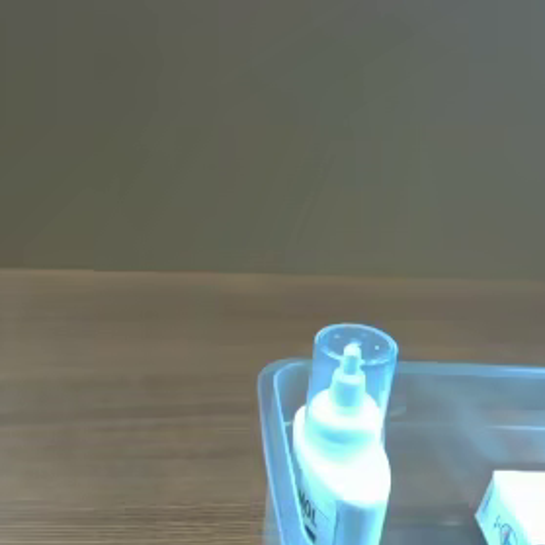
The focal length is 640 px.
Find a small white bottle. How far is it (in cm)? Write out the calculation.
Location: (338, 422)
Edges: (294, 444), (384, 448)
Apparent size = sqrt((384 - 294)^2 + (448 - 444)^2) = 90 px
Real size: about 3.3 cm
Distance = focal length * real size / apparent size = 640 * 3.3 / 90 = 23.5 cm
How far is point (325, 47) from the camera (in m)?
0.523
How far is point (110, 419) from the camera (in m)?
0.408
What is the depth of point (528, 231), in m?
0.639
